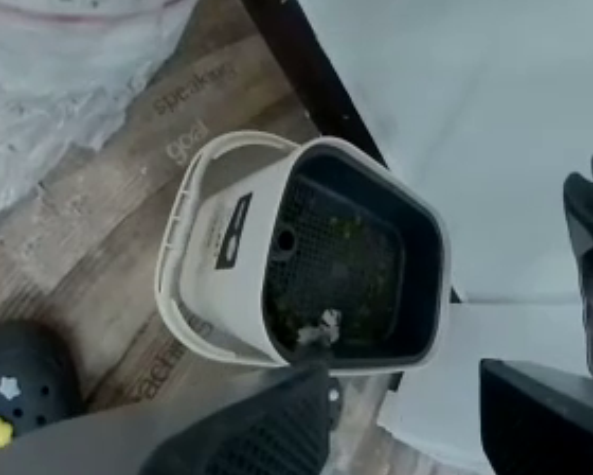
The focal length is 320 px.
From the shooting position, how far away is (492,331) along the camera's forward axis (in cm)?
47.3

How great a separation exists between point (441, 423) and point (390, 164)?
1.405 feet

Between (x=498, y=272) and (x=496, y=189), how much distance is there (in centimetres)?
17.3

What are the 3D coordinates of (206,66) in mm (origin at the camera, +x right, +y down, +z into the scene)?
(-116, -199, 365)

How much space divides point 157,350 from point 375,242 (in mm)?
258

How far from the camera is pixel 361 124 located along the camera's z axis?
0.428 metres

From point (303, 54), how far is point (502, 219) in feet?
1.213

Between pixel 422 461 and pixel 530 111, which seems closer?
pixel 530 111

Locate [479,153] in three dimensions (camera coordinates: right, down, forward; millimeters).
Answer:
(231, -109, 355)

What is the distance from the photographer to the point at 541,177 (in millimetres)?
321

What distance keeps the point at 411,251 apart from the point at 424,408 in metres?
0.309

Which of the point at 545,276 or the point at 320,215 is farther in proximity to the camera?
the point at 545,276

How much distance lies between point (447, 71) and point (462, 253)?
30.1cm

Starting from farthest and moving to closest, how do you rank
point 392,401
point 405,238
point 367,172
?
point 392,401
point 405,238
point 367,172

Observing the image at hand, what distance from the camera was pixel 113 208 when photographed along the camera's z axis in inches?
12.19

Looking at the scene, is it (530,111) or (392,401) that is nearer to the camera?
(530,111)

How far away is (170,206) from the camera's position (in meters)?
0.344

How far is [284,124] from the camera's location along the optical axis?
43.6 cm

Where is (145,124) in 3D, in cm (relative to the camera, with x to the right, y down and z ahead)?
(-16.1, -11.3, 32.6)

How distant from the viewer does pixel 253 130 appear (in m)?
0.406

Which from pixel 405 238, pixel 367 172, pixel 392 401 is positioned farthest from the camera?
pixel 392 401

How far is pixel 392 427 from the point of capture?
0.498 m

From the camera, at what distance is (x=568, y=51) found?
0.216 meters
